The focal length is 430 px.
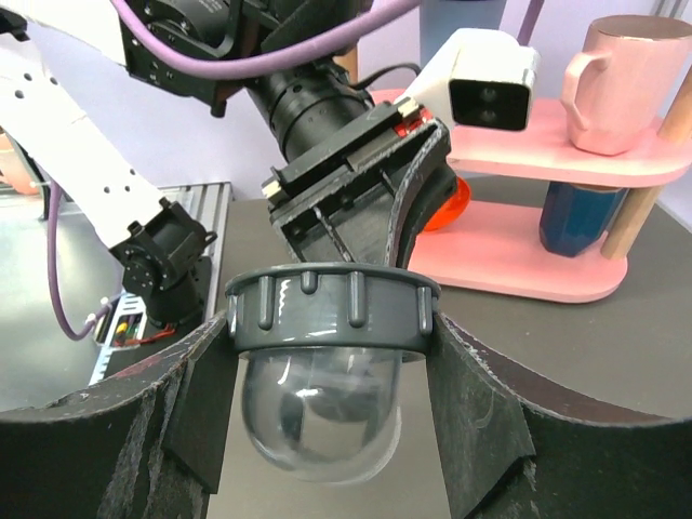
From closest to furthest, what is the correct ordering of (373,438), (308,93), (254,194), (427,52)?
1. (373,438)
2. (308,93)
3. (427,52)
4. (254,194)

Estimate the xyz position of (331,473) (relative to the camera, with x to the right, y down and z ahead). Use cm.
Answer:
(-0.4, 6.0, 12.1)

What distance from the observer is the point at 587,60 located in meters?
0.354

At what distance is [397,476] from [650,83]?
1.366 ft

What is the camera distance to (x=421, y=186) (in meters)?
0.217

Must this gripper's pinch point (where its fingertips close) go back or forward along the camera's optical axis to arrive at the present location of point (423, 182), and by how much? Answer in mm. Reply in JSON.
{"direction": "forward", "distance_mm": 67}

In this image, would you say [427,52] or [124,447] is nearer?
[124,447]

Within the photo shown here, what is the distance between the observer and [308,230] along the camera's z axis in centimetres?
22.3

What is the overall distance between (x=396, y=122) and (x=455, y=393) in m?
0.148

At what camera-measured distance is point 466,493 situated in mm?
99

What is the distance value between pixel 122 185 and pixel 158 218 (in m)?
0.046

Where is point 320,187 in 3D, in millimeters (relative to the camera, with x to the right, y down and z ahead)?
(-13, -38, 214)

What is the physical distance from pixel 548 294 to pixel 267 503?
0.395 metres

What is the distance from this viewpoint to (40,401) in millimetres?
450

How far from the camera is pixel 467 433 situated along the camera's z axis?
0.325ft

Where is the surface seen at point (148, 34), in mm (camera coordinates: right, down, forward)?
(-110, -128, 234)

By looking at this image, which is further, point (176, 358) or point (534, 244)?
point (534, 244)

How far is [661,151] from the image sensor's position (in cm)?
42.7

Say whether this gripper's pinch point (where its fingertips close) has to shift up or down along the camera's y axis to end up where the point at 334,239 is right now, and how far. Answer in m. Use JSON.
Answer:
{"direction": "up", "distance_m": 0.032}

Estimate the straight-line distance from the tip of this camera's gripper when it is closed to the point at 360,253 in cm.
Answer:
6.6

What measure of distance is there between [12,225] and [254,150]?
41.8cm

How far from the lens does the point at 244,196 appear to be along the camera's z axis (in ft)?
2.642

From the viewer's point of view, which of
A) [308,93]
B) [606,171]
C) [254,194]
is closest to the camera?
[308,93]

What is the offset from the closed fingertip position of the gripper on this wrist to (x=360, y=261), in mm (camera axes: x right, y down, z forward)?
(11, -21, 59)

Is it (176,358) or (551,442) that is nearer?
(551,442)

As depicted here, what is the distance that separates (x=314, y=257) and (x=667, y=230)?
26.28 inches

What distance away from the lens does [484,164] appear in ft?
1.420
